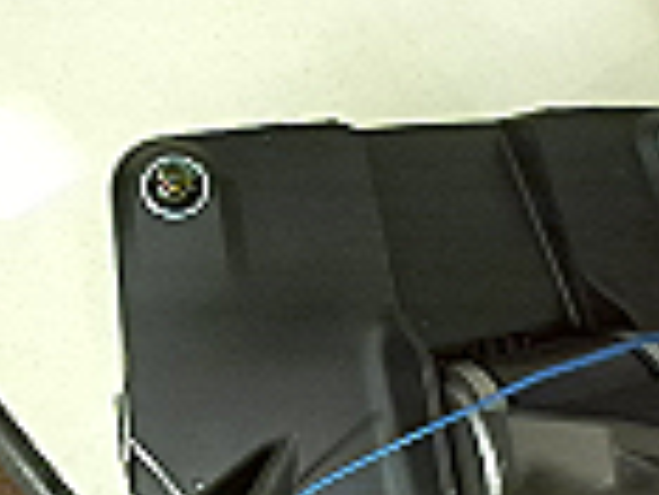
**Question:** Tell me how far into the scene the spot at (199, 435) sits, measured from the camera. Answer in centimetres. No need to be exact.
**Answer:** About 40 centimetres

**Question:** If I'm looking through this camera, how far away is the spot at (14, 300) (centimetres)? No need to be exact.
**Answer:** About 65 centimetres

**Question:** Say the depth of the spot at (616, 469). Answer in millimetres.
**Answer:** About 249 millimetres

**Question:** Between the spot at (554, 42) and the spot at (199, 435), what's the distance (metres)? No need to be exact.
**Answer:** About 0.87 metres

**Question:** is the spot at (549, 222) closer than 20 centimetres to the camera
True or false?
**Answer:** False

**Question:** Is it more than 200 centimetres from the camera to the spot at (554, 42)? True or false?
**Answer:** False

